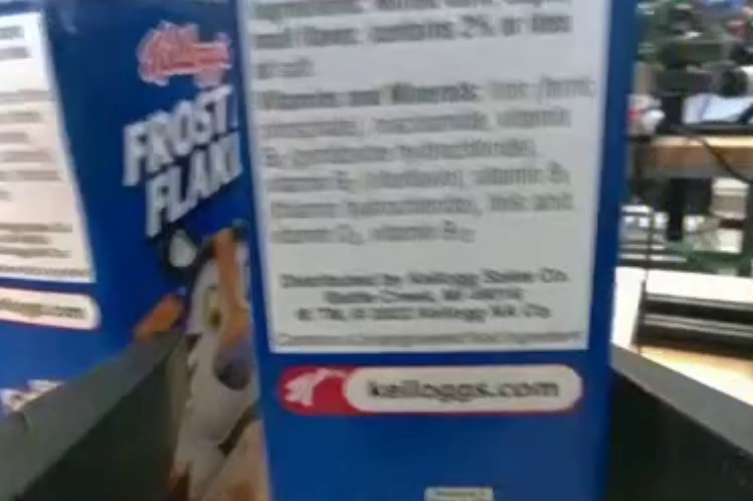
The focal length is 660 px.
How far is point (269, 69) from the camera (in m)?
0.07
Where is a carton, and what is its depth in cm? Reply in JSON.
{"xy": [57, 128], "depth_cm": 9.7}
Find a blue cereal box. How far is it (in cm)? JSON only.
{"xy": [439, 41], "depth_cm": 6.6}
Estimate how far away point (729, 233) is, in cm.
272.6
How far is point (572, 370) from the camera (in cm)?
7.6
